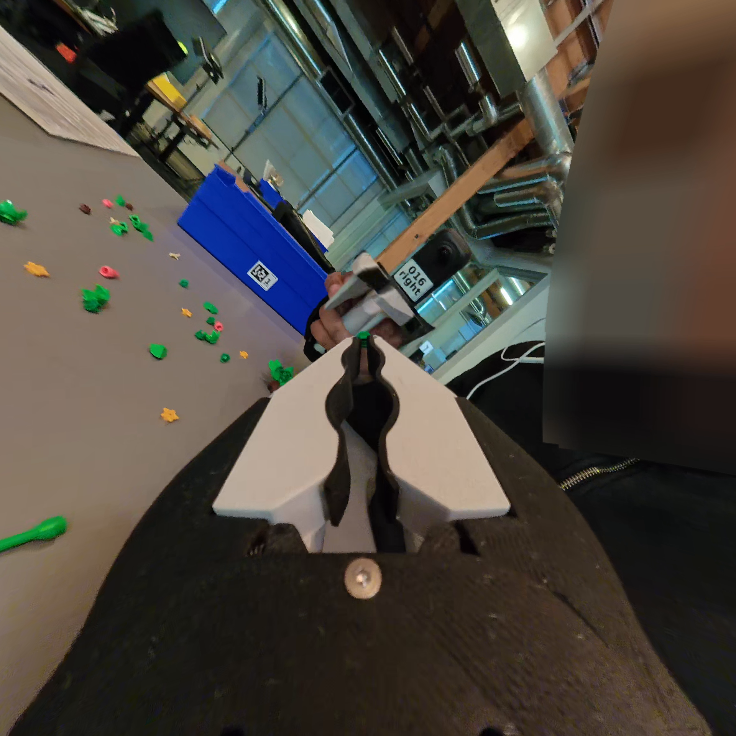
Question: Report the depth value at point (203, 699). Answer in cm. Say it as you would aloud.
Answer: Four centimetres

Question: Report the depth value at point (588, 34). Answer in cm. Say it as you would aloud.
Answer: Two hundred thirty-nine centimetres

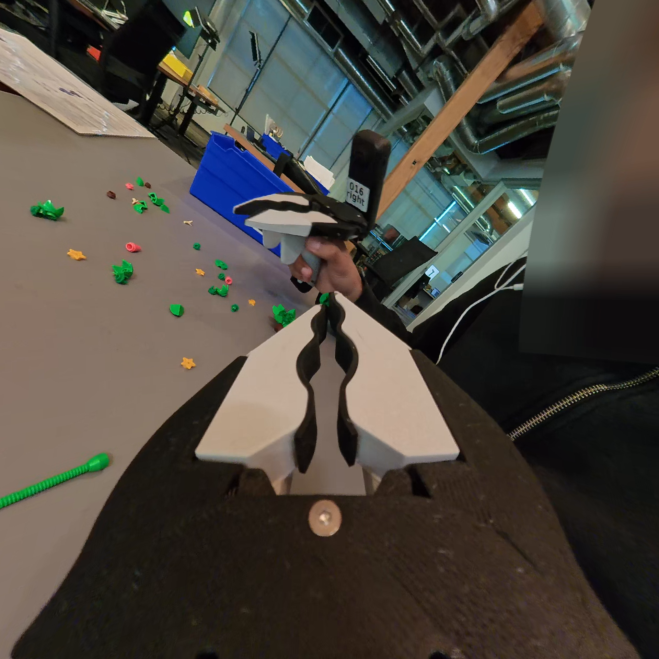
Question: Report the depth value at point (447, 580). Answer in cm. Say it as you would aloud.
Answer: Four centimetres

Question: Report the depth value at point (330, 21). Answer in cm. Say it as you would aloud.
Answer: Four hundred seventy-six centimetres

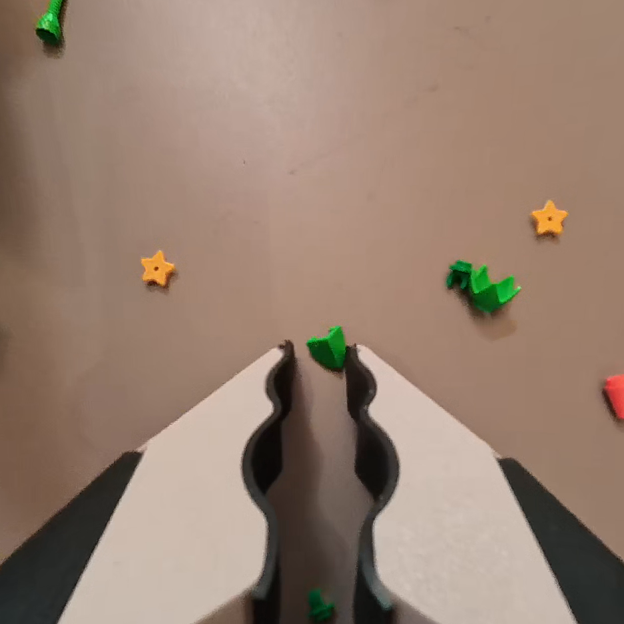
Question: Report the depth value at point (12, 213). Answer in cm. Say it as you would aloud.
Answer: Seventeen centimetres

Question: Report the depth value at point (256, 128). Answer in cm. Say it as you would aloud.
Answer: Eighteen centimetres

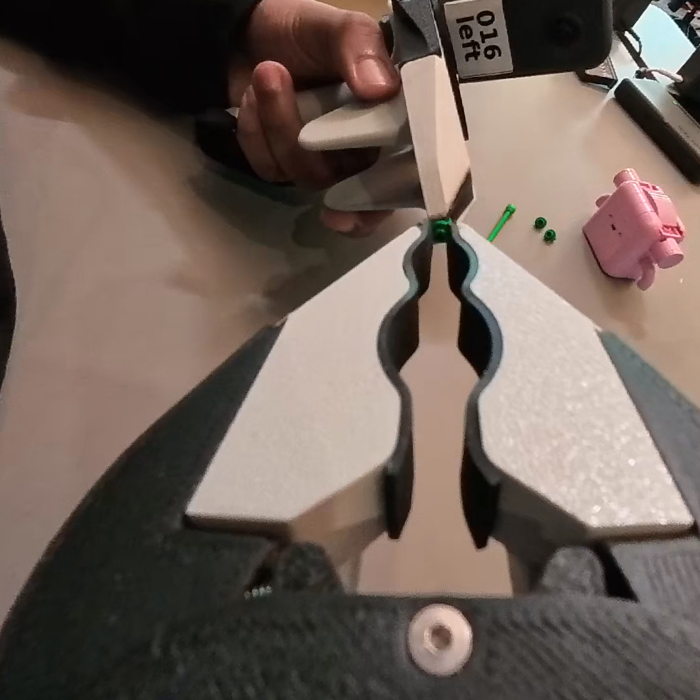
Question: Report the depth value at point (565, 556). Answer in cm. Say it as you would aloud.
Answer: Six centimetres

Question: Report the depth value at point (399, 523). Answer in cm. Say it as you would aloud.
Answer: Eight centimetres

